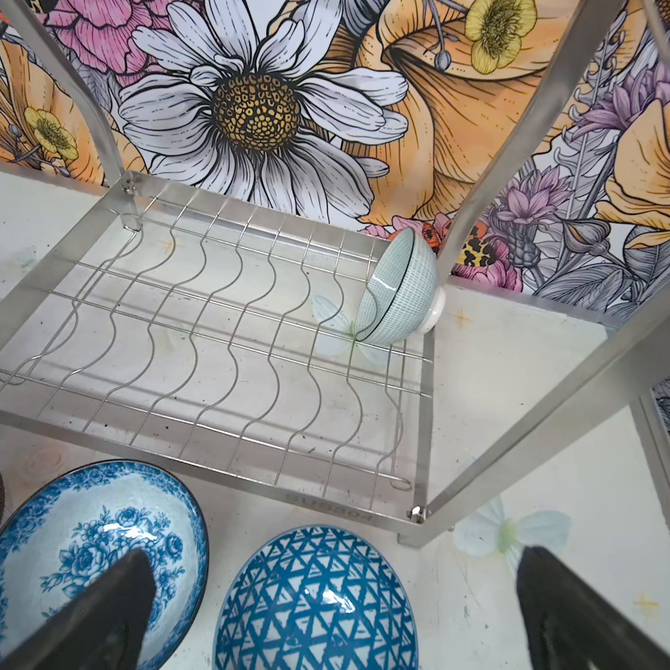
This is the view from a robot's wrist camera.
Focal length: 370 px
1. The gripper should back off from the blue triangle-patterned bowl near (314,603); which way should it move sideways?
Right.
2. Which is it in the photo: is the pale mint green bowl near (400,291) up or down from the blue floral bowl near (88,551)?
Up.
3. When the dish rack near (216,348) is moved to the blue triangle-patterned bowl near (314,603), is the motion up or down in the image?
Down.
4. Which side of the frame should the blue floral bowl near (88,551) be slid toward to align with the gripper?
Right.
5. In the photo, is the blue floral bowl near (88,551) further right or further left than the dish rack near (216,348)?
Left.
